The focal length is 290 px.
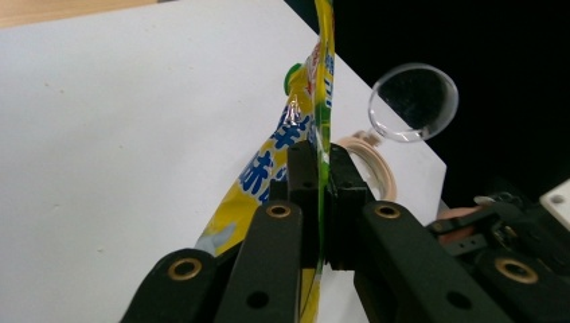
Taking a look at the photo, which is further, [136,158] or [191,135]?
[191,135]

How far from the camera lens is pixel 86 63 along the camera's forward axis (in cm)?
28.3

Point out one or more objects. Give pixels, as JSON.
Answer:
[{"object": "thin pouch", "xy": [316, 101]}]

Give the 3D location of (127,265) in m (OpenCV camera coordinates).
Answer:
(-0.119, 0.078, 0.217)

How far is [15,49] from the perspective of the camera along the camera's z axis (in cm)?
25.4

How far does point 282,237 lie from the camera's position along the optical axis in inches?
2.58

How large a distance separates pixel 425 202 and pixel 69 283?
0.468 metres

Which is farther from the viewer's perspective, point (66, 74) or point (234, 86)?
point (234, 86)

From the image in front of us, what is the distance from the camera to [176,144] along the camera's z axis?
0.290 meters

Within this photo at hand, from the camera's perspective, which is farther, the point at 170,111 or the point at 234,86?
the point at 234,86

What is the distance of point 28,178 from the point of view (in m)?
0.212

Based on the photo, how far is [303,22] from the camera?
0.557 m

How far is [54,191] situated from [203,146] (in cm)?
13.1

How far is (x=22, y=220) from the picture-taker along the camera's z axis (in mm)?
198

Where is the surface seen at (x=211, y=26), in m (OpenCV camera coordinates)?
(-0.104, -0.192, 0.411)

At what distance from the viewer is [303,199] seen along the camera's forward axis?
83mm

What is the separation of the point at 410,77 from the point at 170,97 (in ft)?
0.802

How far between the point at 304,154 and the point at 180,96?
10.15 inches
